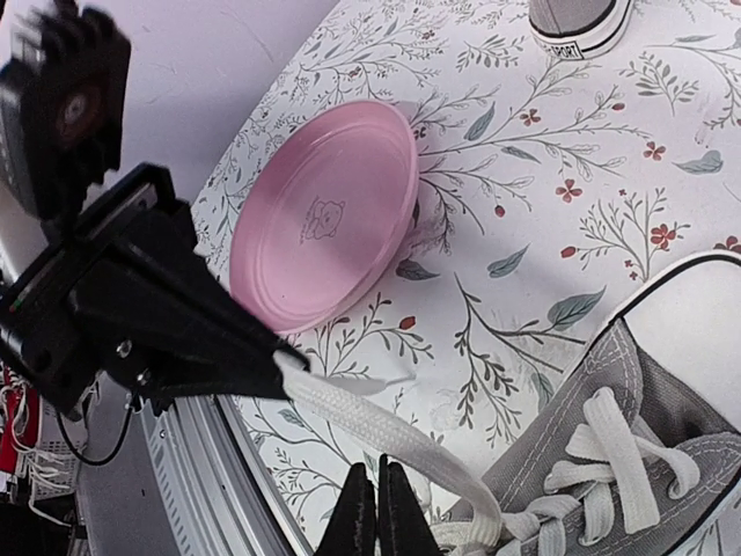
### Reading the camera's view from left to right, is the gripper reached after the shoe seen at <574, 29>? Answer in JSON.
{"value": "no"}

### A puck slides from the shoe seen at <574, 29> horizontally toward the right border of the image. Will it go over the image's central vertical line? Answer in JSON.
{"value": "no"}

